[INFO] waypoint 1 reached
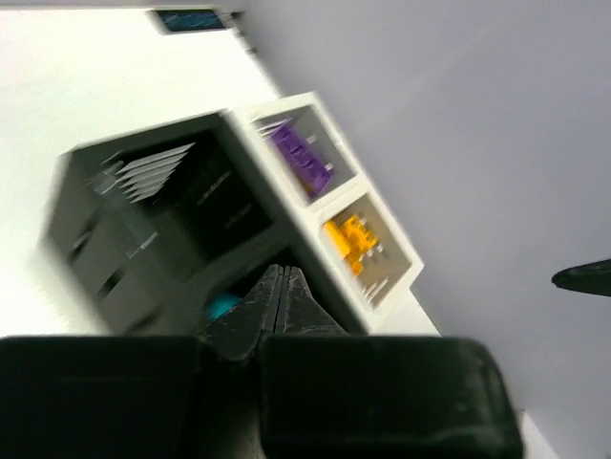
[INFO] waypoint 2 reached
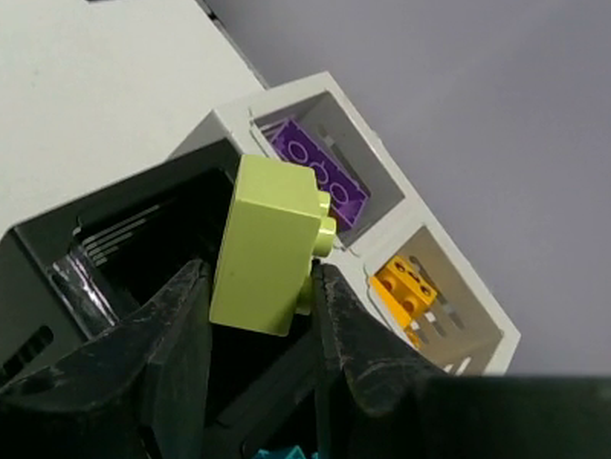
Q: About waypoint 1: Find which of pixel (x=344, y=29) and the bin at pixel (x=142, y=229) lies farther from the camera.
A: Pixel (x=344, y=29)
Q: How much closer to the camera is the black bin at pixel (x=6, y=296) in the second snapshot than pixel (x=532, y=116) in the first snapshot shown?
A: 21.2 cm
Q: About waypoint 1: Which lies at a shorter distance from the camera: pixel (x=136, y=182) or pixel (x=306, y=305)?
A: Pixel (x=306, y=305)
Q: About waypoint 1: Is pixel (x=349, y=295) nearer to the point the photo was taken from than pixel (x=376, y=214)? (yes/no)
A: Yes
